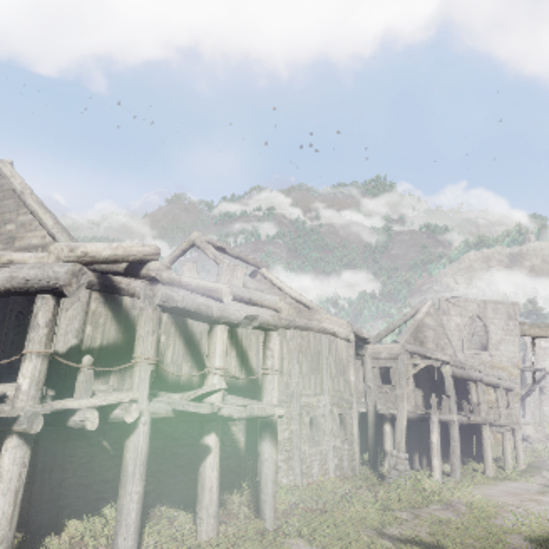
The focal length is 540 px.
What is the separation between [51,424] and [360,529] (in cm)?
829

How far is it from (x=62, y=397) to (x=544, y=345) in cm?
6661

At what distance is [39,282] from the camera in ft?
28.4

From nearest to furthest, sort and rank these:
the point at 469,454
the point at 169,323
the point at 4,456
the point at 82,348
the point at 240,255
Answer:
the point at 4,456 → the point at 82,348 → the point at 169,323 → the point at 240,255 → the point at 469,454

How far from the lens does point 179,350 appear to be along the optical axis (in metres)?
14.2

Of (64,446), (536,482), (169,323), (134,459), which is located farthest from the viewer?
(536,482)

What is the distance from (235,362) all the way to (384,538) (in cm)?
576

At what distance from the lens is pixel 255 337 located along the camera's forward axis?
690 inches

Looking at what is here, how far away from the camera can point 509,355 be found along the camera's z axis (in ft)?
152

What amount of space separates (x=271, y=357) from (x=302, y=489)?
5379 mm

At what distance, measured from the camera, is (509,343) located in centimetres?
4640

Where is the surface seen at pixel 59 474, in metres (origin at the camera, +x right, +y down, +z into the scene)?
(-4.33, 3.93, 10.68)

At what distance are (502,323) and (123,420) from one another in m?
42.9

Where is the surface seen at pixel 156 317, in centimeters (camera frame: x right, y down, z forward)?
(-238, 81, 1051)

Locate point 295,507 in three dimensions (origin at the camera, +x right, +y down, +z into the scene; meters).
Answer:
(0.43, 6.25, 15.51)

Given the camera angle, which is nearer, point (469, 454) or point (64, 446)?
point (64, 446)

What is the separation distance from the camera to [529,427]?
49516 millimetres

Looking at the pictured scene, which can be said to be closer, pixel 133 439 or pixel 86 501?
pixel 133 439

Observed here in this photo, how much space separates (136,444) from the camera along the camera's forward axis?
972 cm

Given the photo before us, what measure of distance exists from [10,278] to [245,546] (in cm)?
675

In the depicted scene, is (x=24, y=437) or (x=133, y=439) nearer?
(x=24, y=437)

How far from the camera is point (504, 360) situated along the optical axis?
46.3m

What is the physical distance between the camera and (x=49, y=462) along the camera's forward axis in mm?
10559
